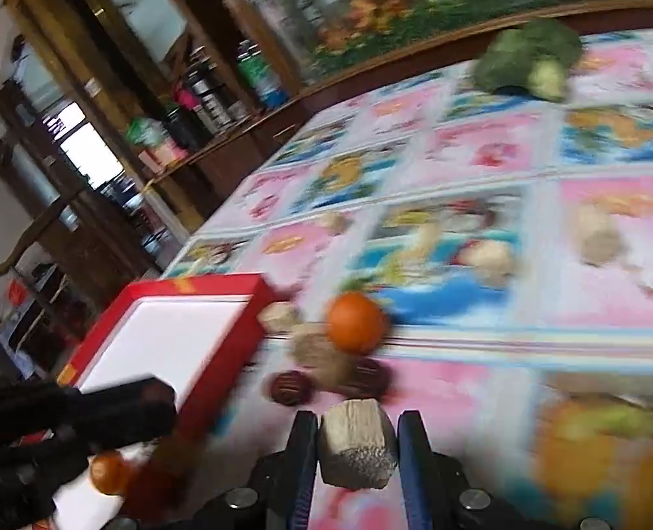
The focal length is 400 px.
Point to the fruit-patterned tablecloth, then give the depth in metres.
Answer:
(652, 259), 0.154 metres

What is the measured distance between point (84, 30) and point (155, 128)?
0.843 m

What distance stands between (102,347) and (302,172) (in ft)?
1.104

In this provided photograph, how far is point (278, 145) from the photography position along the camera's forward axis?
160.2 cm

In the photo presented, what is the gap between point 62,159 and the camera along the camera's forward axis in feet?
10.218

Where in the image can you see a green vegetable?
[529, 58]

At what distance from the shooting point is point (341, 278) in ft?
0.934

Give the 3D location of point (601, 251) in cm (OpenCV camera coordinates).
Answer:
(13.6, -1.1, 16.7)

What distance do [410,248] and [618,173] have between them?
158 mm

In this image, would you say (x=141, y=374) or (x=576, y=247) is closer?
(x=576, y=247)

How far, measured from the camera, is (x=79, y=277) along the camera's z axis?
3.742ft

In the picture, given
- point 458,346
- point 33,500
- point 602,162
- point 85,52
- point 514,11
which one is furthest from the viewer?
point 85,52

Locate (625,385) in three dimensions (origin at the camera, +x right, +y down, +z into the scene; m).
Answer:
(0.118, 0.044, 0.121)

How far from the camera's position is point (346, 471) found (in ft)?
0.345

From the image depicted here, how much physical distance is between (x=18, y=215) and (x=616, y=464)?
543.6 centimetres

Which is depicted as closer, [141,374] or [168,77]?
[141,374]

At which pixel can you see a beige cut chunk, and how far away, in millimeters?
(358,445), 101 millimeters

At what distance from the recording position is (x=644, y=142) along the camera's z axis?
0.223 m

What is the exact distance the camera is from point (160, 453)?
0.666 ft

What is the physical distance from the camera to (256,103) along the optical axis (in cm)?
161.5
